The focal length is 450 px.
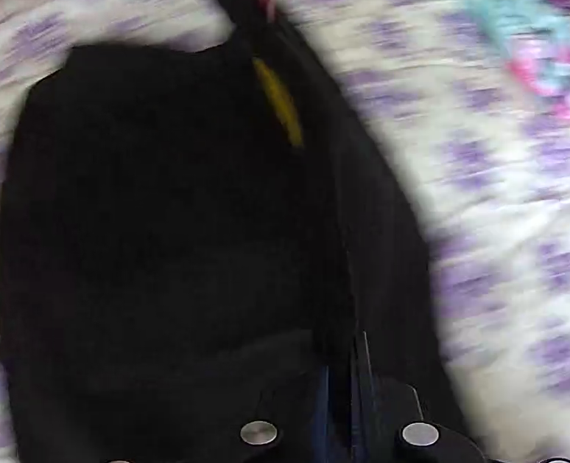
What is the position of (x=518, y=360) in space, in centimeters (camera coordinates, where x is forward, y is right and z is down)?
(25.4, 14.7, 8.3)

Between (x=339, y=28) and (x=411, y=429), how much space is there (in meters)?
0.386

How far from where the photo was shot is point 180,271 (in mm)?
260

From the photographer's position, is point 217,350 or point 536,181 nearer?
point 217,350

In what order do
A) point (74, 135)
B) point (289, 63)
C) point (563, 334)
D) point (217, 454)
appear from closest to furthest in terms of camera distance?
point (217, 454) → point (289, 63) → point (563, 334) → point (74, 135)

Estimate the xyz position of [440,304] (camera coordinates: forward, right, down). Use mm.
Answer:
(272, 97, 46)

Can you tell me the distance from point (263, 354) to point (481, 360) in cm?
13.4

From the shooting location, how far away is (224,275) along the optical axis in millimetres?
258

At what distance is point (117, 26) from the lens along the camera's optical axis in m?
0.378

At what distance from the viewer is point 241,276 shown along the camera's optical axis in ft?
0.843

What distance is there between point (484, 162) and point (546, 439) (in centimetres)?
20.3

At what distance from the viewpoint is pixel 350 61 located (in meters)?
0.365

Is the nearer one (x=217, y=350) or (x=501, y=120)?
(x=217, y=350)

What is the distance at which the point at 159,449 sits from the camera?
0.713 feet

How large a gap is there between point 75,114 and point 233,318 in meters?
0.204

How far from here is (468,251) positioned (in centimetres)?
28.9

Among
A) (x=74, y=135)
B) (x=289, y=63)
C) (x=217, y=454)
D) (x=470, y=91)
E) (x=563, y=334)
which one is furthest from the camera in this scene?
(x=470, y=91)

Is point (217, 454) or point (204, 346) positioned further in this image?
point (204, 346)

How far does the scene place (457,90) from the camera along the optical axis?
348mm

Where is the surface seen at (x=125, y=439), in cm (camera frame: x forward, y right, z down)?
(21.9, -8.9, 11.2)

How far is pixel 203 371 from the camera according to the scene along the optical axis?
23.6 centimetres

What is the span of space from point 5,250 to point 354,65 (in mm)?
305

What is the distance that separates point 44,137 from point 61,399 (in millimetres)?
191
